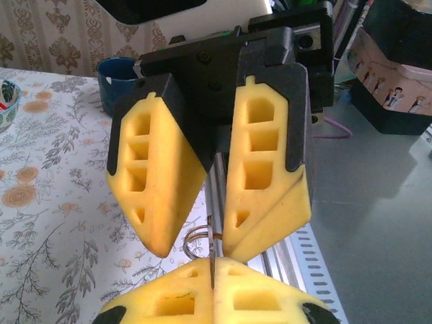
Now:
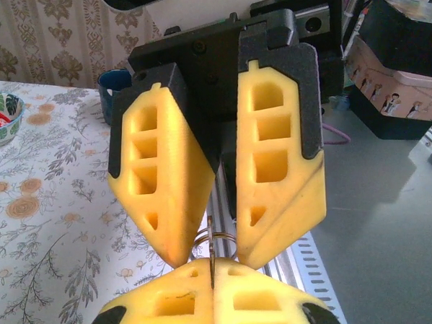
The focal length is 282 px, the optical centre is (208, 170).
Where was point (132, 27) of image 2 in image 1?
hidden
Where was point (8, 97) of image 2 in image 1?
[4, 84]
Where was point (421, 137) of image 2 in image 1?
[422, 132]
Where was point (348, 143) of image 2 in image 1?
[349, 137]
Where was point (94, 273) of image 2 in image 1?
[92, 263]
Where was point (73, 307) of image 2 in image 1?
[71, 297]
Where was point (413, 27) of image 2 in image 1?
[419, 19]
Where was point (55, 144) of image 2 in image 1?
[52, 133]
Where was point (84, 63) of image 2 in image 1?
[83, 51]
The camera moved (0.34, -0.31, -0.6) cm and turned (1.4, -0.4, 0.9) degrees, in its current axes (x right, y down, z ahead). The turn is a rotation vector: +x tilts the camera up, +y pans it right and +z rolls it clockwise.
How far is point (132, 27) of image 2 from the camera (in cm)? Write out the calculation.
Match in image 1: hidden, so can't triangulate
Estimated depth ≈ 60.2 cm
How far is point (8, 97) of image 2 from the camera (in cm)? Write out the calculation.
Match in image 1: (4, 84)
Lens distortion: small
With the camera's turn undone = (4, 84) rotated by (-1.4, 0.4, -0.9) degrees = (7, 95)
Shift in y = 95 − 97 = -2 px, too small to triangulate
Estimated depth ≈ 47.6 cm
